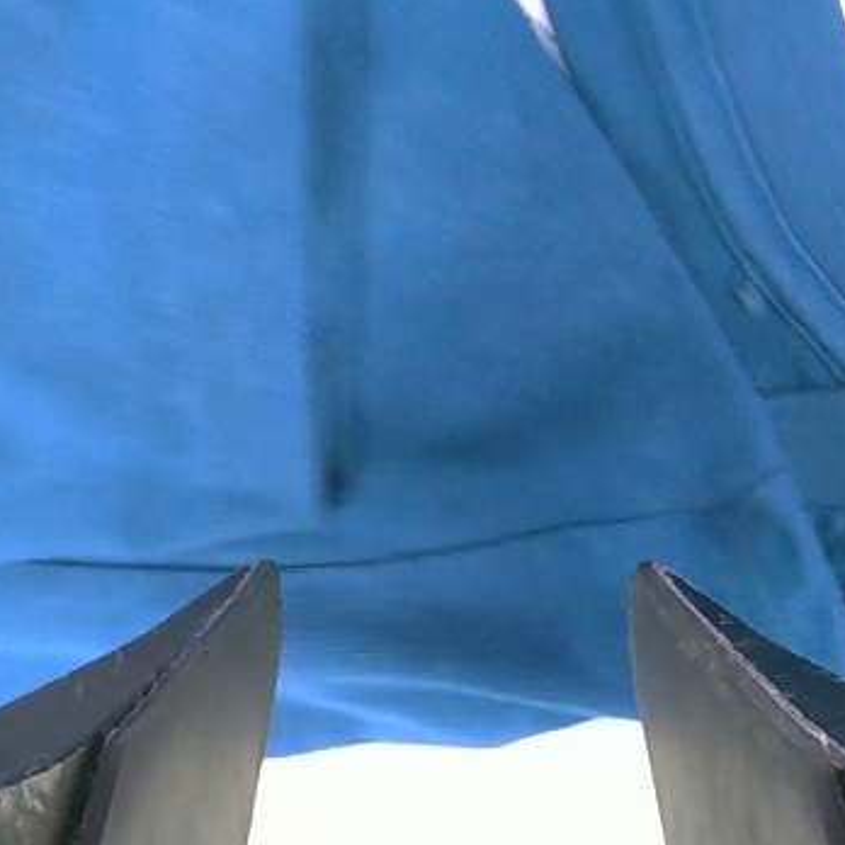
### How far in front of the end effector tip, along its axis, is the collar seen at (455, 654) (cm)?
1.3 cm.

